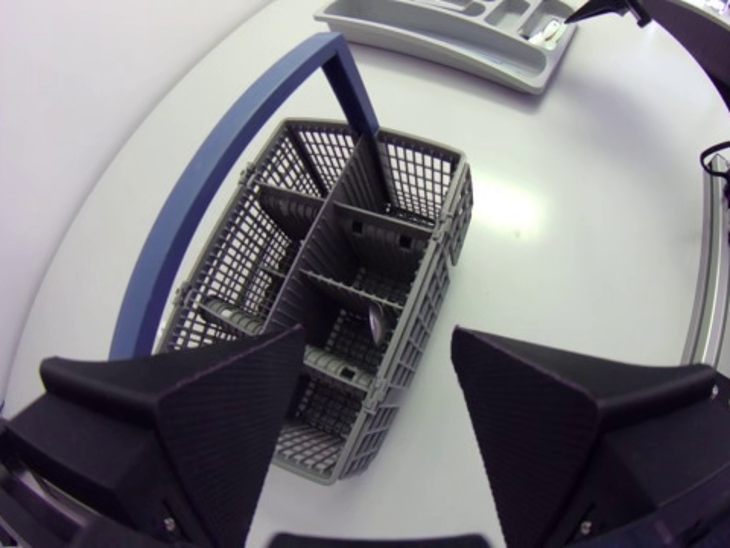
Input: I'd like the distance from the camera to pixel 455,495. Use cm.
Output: Looking through the camera, pixel 455,495 is about 24.1 cm away.
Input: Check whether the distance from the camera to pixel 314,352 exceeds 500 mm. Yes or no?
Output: No.
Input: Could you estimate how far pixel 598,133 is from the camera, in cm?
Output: Looking through the camera, pixel 598,133 is about 31.9 cm away.
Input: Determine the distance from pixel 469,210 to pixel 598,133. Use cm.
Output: Measured in 3D, the distance from pixel 469,210 to pixel 598,133 is 23.6 cm.
